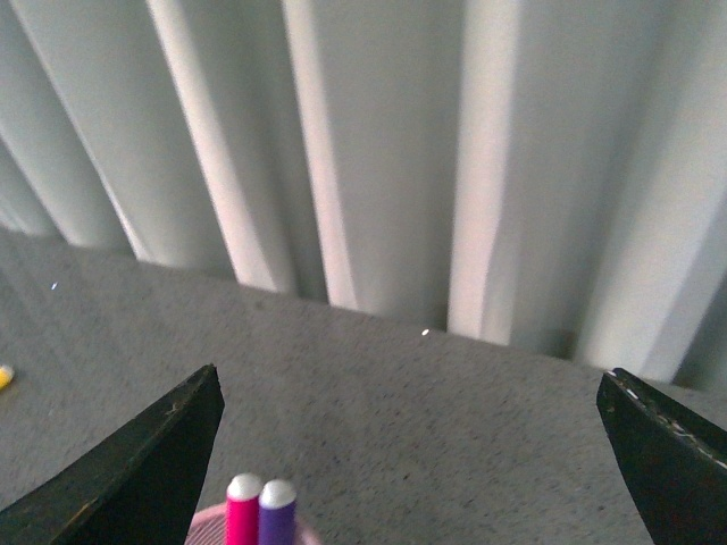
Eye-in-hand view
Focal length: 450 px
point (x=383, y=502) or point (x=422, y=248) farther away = point (x=422, y=248)
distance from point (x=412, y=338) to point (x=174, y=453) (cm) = 35.9
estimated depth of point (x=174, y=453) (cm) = 8.0
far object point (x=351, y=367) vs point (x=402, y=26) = point (x=351, y=367)
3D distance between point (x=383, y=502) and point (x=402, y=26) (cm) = 32.6
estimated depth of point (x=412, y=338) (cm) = 43.0
